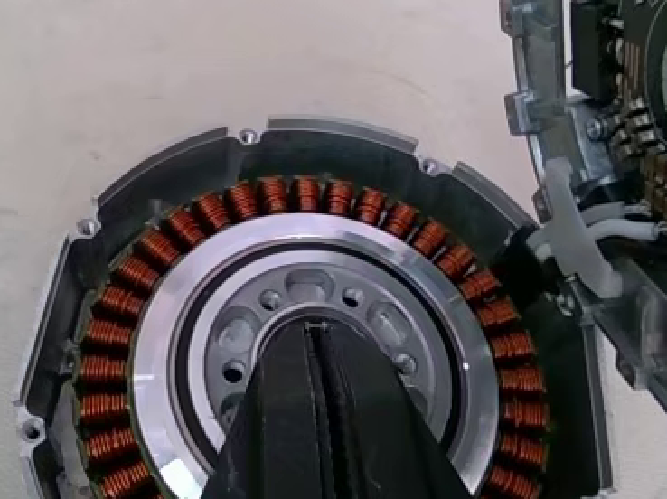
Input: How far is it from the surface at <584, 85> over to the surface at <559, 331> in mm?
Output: 40 millimeters
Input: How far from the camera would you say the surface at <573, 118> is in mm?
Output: 107 millimeters
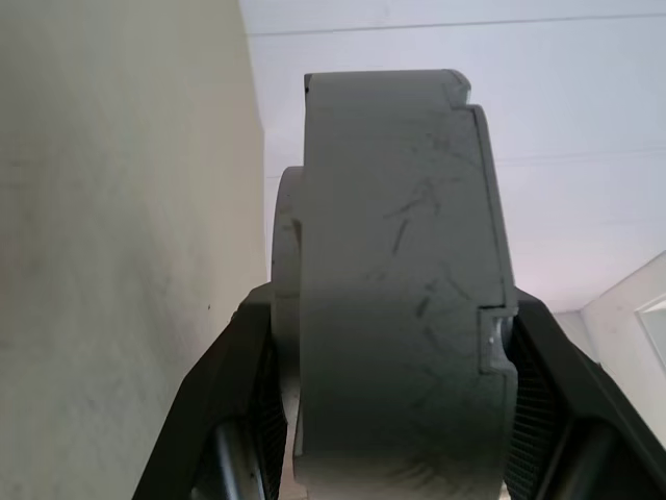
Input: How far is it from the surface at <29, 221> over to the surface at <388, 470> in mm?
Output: 135 millimeters
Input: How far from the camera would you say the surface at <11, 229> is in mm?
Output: 122 millimeters
